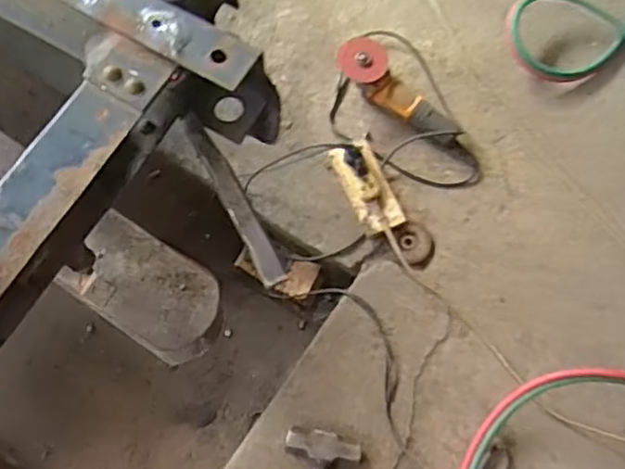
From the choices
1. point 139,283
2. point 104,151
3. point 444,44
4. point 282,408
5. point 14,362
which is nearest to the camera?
point 104,151

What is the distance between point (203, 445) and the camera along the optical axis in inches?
50.09

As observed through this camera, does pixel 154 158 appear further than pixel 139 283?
Yes

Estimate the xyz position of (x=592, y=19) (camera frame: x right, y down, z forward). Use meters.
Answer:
(0.574, -0.441, 1.360)

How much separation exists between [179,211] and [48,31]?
27.84 inches

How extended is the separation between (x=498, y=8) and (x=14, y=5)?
108.4cm

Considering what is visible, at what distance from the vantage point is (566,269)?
1298 mm

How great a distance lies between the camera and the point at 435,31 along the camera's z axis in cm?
145.1

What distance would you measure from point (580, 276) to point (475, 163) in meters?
0.30

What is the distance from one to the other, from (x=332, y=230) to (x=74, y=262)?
67.9 centimetres

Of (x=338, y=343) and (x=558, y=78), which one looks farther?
(x=558, y=78)

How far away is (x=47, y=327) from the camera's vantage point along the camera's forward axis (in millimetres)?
1314

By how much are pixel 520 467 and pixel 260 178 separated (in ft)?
2.37

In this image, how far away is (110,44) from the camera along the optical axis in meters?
0.57

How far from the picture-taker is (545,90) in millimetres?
1395

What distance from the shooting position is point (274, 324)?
1.33 m

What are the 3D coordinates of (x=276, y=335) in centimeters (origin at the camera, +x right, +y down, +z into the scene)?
(-7.2, 20.4, 132.8)

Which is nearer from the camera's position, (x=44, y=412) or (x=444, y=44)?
(x=44, y=412)

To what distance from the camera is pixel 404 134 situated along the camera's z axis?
135.5cm

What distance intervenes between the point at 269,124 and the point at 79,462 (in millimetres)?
914

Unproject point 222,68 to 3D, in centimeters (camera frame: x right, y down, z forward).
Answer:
(-7.7, -14.1, 56.1)

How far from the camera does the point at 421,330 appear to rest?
1.24 metres

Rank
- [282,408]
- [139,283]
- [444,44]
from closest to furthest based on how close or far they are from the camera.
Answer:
[139,283] < [282,408] < [444,44]
